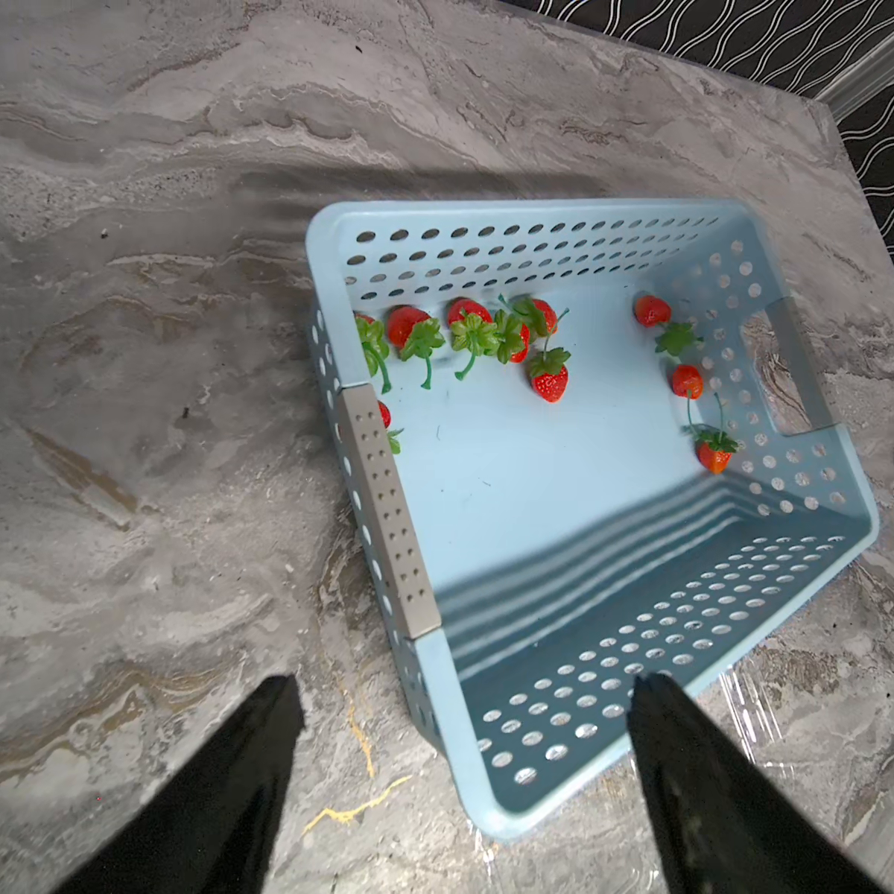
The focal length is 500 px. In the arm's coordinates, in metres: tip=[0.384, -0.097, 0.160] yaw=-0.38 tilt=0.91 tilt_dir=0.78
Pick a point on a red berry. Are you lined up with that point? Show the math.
Red berry: at (464, 305)
Spot straight below the gripper: (318, 655)
Error right in the picture ≈ 0.063 m
Error up in the picture ≈ 0.175 m
Picture right, in the arm's axes = (cos(yaw), sin(yaw)) = (cos(-0.38), sin(-0.38)) = (0.929, -0.371)
Picture up, in the arm's axes = (-sin(yaw), cos(yaw)) = (0.371, 0.929)
Move = error right × picture right + error up × picture up = 0.063 × (0.929, -0.371) + 0.175 × (0.371, 0.929) = (0.123, 0.139) m
New position = tip + move = (0.384, -0.097) + (0.123, 0.139) = (0.507, 0.042) m
Length of the move = √(0.123² + 0.139²) = 0.186 m
Lined up (within 0.02 m)? 0.186 ≥ 0.02, so no
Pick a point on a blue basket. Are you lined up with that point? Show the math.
Blue basket: at (568, 563)
Spot straight below the gripper: (318, 655)
Error right in the picture ≈ 0.139 m
Error up in the picture ≈ 0.041 m
Picture right, in the arm's axes = (cos(yaw), sin(yaw)) = (cos(-0.38), sin(-0.38)) = (0.929, -0.371)
Picture up, in the arm's axes = (-sin(yaw), cos(yaw)) = (0.371, 0.929)
Move = error right × picture right + error up × picture up = 0.139 × (0.929, -0.371) + 0.041 × (0.371, 0.929) = (0.144, -0.013) m
New position = tip + move = (0.384, -0.097) + (0.144, -0.013) = (0.528, -0.110) m
Length of the move = √(0.144² + (-0.013)²) = 0.145 m
Lined up (within 0.02 m)? 0.145 ≥ 0.02, so no
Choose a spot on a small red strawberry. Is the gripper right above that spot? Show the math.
Small red strawberry: at (688, 386)
Spot straight below the gripper: (318, 655)
Error right in the picture ≈ 0.245 m
Error up in the picture ≈ 0.163 m
Picture right, in the arm's axes = (cos(yaw), sin(yaw)) = (cos(-0.38), sin(-0.38)) = (0.929, -0.371)
Picture up, in the arm's axes = (-sin(yaw), cos(yaw)) = (0.371, 0.929)
Move = error right × picture right + error up × picture up = 0.245 × (0.929, -0.371) + 0.163 × (0.371, 0.929) = (0.288, 0.061) m
New position = tip + move = (0.384, -0.097) + (0.288, 0.061) = (0.672, -0.036) m
Length of the move = √(0.288² + 0.061²) = 0.294 m
Lined up (within 0.02 m)? 0.294 ≥ 0.02, so no
